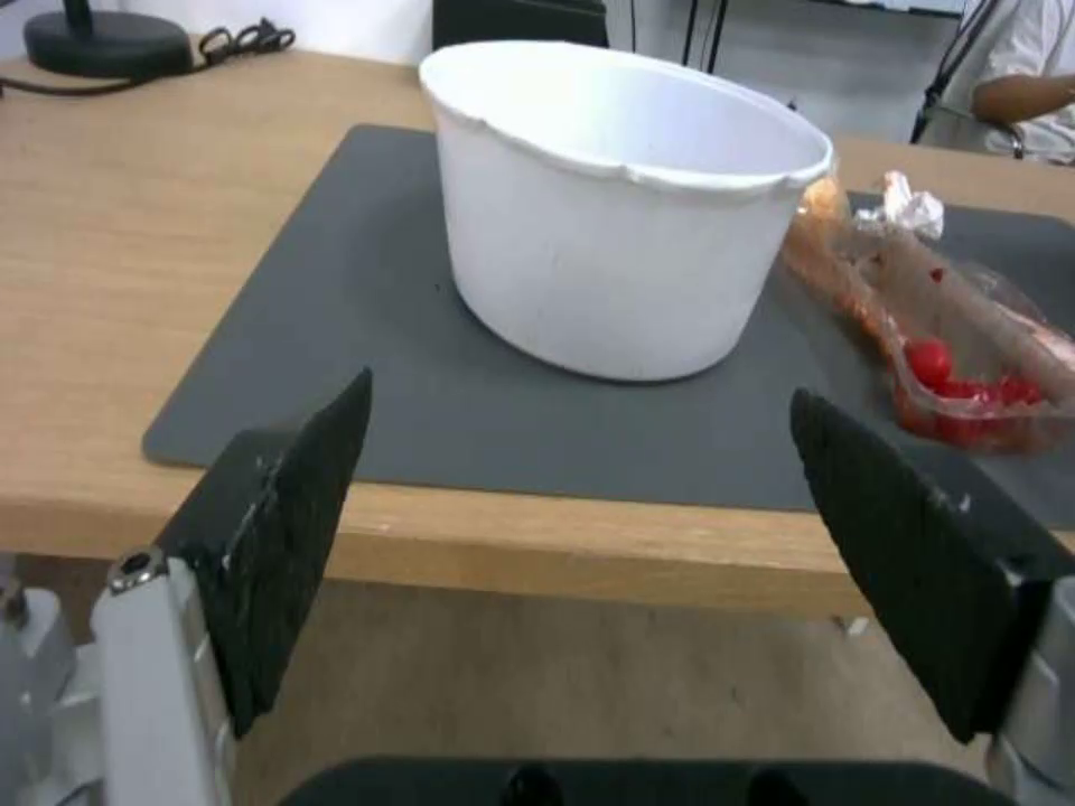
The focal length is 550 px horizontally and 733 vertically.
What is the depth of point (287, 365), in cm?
26.8
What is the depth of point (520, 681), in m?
1.07
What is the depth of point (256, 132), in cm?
49.5
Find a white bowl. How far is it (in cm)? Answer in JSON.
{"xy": [625, 186], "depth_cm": 22.7}
